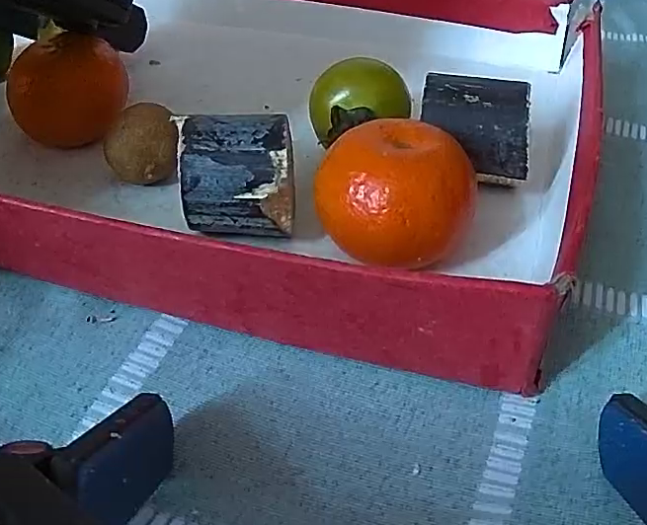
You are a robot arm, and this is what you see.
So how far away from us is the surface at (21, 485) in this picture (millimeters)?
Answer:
Approximately 81mm.
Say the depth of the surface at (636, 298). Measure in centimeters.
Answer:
Approximately 19.3cm.
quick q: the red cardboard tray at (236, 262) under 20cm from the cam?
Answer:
Yes.
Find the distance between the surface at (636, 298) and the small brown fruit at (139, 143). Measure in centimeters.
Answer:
Approximately 15.4cm.
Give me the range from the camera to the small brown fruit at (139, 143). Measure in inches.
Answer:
Approximately 8.7in.
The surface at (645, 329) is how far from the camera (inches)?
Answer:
Approximately 7.3in.
